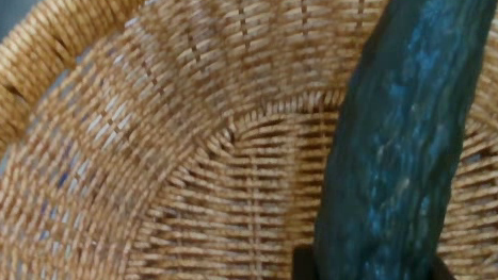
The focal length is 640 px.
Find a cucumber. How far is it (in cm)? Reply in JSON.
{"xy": [403, 161], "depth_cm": 14.9}
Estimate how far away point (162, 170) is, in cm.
25.1
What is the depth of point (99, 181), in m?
0.239
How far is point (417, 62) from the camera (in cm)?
14.9
